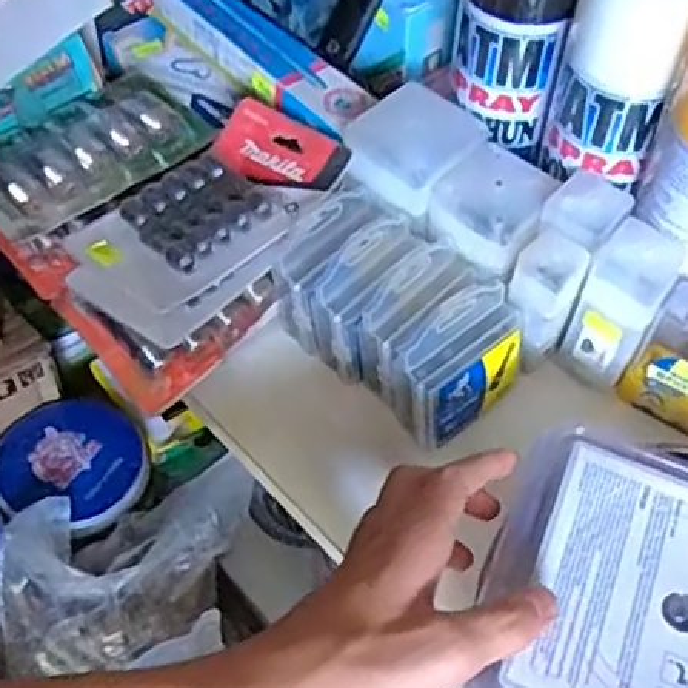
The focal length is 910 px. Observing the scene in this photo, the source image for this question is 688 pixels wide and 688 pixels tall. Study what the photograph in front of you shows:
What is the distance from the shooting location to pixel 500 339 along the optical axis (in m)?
0.465

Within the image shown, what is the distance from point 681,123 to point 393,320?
166mm

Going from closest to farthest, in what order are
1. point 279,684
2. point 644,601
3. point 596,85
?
point 279,684
point 644,601
point 596,85

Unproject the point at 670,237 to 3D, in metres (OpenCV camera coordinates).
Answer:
(0.161, -0.052, 0.447)

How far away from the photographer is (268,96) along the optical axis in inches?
21.66

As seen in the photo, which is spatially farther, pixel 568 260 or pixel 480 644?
pixel 568 260

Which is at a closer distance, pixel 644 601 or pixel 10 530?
pixel 644 601

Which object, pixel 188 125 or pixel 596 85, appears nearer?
pixel 596 85

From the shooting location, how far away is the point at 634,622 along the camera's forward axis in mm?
373

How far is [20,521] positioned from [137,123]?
300mm

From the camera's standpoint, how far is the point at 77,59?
1.802 ft

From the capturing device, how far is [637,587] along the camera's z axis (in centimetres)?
38.1

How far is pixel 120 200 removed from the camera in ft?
1.654

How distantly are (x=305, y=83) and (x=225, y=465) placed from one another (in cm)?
30.3

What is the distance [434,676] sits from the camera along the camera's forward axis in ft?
1.027

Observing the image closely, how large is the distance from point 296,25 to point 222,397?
242mm

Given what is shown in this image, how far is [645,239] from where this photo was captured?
446 millimetres

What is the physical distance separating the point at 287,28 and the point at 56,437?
35.3cm

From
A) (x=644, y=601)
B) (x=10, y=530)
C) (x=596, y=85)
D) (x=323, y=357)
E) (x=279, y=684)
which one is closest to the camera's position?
(x=279, y=684)

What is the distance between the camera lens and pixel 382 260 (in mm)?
483

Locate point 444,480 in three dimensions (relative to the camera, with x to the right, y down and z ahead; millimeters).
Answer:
(42, 57, 378)

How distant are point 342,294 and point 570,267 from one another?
116mm

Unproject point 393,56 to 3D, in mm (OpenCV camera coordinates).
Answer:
(31, -178, 564)
